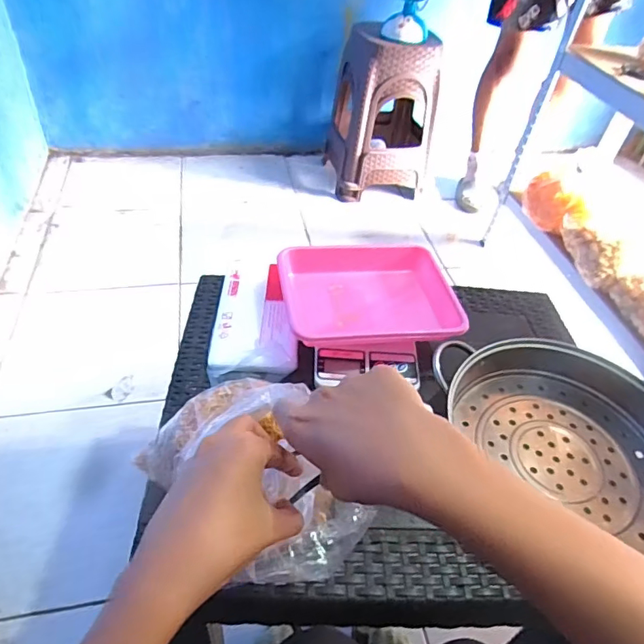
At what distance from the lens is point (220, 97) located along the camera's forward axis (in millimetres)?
1897

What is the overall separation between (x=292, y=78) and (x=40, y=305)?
1256 mm

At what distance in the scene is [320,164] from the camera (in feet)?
6.785

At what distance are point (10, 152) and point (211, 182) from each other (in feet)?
2.100

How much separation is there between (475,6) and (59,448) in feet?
6.386

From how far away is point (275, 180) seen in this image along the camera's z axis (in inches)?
75.14

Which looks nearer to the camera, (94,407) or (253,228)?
(94,407)

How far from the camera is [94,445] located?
1003 millimetres

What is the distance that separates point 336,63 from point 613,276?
1.291 meters

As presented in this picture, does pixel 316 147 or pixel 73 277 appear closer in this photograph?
pixel 73 277

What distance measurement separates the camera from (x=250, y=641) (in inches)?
30.25

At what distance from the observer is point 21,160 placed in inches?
60.87

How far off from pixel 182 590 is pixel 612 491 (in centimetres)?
48.5

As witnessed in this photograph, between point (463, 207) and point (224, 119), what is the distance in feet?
3.275

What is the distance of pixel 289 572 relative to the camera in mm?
363

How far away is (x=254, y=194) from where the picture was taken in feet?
5.895

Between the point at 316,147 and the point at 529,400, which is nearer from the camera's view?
the point at 529,400

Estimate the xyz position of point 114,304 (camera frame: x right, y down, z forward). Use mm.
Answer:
(-538, -47, 1274)

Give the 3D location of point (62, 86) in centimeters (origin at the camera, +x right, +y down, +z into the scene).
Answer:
(-90.1, -81.9, 170.9)

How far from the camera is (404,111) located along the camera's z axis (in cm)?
194.4

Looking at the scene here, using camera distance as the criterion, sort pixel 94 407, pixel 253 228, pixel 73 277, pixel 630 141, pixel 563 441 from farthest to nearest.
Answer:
pixel 630 141 > pixel 253 228 > pixel 73 277 > pixel 94 407 > pixel 563 441

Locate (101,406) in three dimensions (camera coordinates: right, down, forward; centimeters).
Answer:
(-48.4, 18.6, 107.8)

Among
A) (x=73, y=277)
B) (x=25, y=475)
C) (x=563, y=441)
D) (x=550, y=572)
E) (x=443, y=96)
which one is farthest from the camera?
(x=443, y=96)
